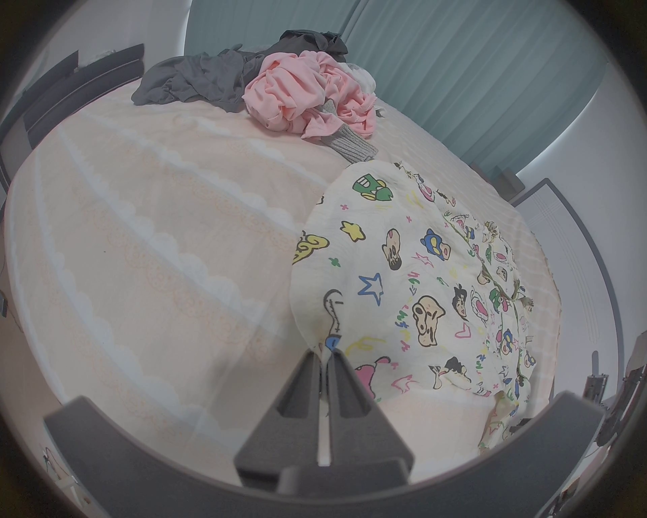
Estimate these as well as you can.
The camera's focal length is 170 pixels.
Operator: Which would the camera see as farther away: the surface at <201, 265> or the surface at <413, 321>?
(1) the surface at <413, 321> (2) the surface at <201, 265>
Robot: (1)
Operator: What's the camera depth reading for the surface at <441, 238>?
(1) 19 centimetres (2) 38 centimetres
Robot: (1)
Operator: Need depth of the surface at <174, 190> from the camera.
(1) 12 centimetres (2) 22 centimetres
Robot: (1)
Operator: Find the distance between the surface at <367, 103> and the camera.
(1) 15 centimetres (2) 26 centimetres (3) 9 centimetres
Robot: (2)
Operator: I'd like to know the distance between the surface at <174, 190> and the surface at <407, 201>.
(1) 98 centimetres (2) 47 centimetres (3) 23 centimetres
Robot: (3)
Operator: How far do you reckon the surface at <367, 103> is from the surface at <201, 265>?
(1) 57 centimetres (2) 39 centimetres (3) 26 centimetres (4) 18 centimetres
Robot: (2)
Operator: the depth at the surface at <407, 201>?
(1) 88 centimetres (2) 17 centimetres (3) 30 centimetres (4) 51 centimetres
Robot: (2)
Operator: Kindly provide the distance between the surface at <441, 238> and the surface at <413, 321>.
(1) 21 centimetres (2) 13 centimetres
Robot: (2)
